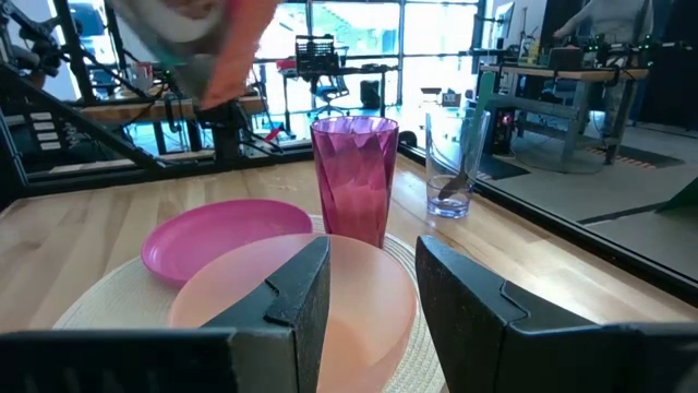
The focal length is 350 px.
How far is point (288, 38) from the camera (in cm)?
450.9
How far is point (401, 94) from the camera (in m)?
5.029
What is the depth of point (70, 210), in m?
0.562
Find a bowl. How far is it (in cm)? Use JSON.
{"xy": [229, 224], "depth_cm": 48.2}
